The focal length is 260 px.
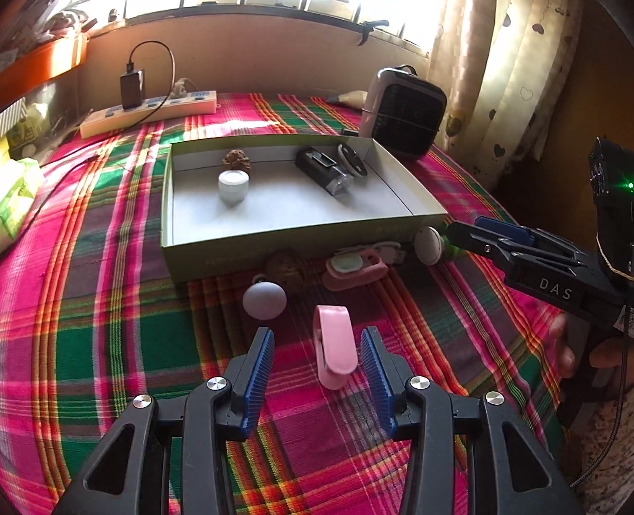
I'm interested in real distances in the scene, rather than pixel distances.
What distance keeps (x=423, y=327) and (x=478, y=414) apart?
122 millimetres

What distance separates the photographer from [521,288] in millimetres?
108

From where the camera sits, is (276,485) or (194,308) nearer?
(276,485)

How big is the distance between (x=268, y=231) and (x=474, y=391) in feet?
0.61

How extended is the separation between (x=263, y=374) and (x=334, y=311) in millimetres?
66

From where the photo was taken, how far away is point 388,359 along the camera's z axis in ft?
0.29

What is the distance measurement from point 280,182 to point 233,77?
0.44 metres

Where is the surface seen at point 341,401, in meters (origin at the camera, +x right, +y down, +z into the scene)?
(0.014, 0.083, 0.132)

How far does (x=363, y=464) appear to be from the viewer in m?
0.11

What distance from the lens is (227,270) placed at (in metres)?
0.17

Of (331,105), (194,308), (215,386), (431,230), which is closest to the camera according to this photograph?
(215,386)

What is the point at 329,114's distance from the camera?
0.45 meters

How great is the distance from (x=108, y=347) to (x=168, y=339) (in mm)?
44

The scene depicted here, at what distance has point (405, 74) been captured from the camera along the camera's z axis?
0.895 feet

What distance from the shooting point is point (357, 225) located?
18.4 centimetres

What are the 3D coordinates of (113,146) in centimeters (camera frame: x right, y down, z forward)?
(-28.5, -16.0, 25.5)

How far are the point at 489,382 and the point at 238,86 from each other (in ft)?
2.25

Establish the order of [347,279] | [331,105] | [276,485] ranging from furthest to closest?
[331,105]
[347,279]
[276,485]

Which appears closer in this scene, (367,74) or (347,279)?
(347,279)

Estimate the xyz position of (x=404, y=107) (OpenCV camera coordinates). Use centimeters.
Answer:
(12.1, -20.8, 30.0)

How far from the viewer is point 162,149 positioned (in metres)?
0.26

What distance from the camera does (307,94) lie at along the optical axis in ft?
1.85

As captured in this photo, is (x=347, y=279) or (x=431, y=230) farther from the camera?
(x=431, y=230)
